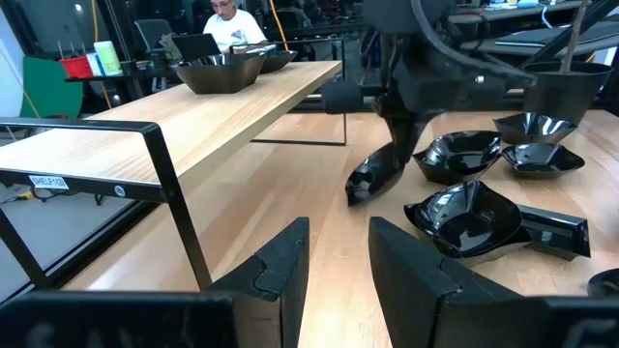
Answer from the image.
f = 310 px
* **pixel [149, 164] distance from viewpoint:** 19 centimeters.
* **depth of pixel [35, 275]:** 30 centimeters.
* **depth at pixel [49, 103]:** 280 centimeters.
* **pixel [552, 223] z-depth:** 31 centimeters.
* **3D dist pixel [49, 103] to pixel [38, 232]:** 167 centimeters.
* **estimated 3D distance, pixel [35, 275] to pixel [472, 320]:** 39 centimeters.
